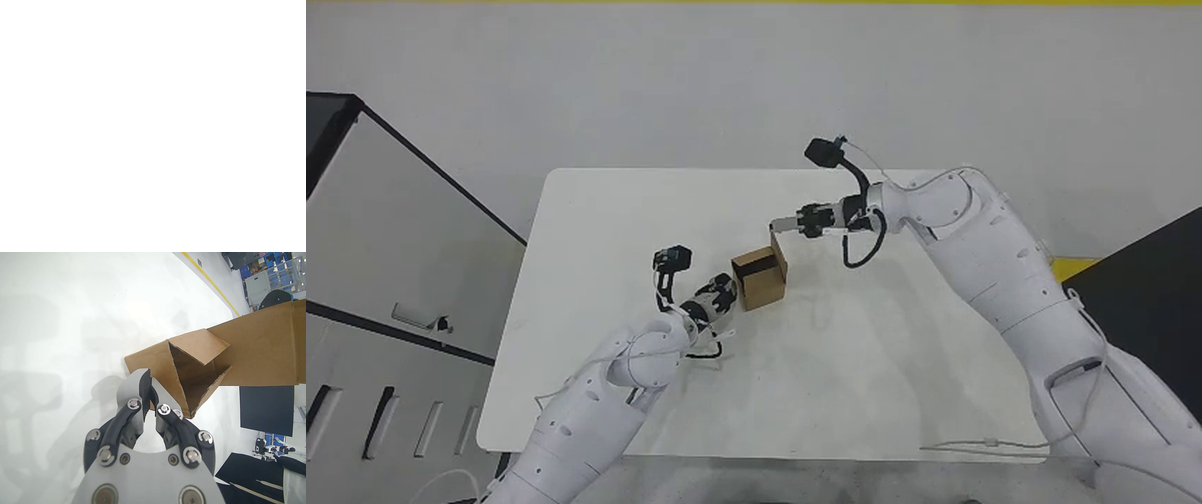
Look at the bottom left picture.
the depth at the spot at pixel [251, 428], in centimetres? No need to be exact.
89 cm, roughly.

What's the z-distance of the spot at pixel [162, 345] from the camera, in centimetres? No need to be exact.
Its depth is about 11 cm.

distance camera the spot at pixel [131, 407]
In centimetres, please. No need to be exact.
About 8 cm from the camera.

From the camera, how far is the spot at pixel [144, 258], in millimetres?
Somewhere near 194 mm.

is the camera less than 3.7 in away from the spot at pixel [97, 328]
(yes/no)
no

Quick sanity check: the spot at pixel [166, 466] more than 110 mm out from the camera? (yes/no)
no

